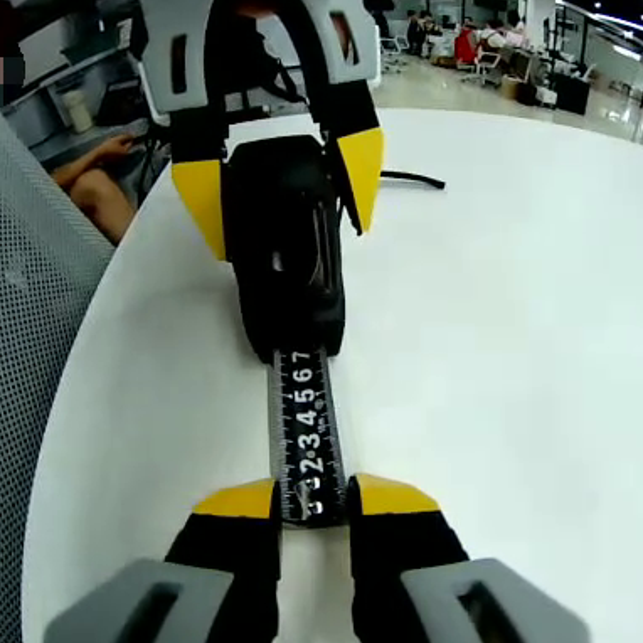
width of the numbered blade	2.4 cm
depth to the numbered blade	12.1 cm
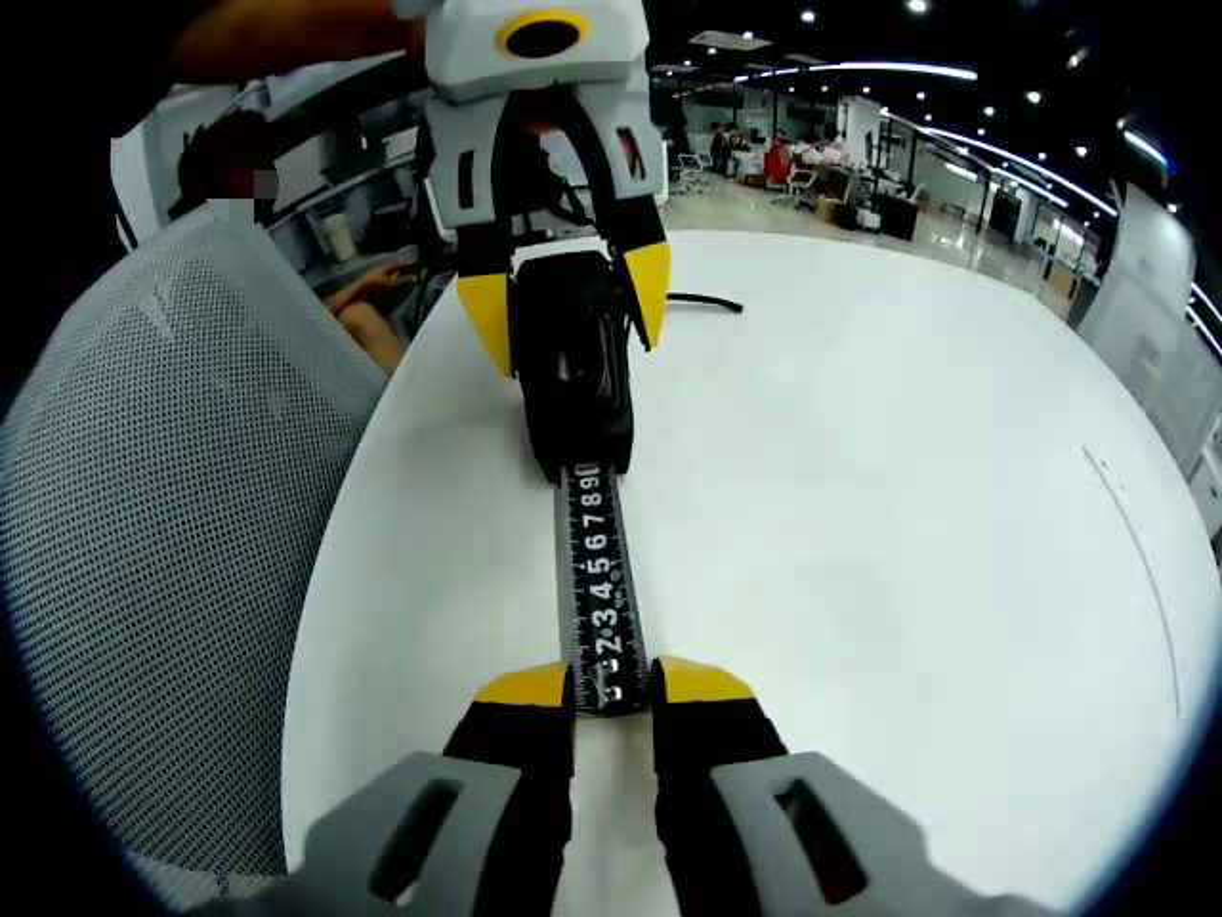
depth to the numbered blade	11.7 cm
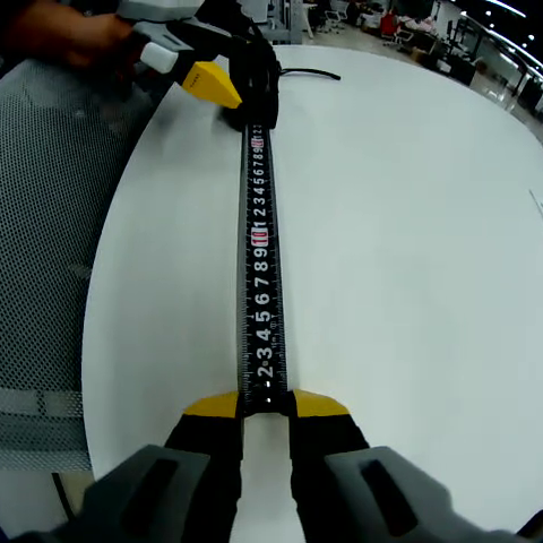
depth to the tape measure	11.6 cm
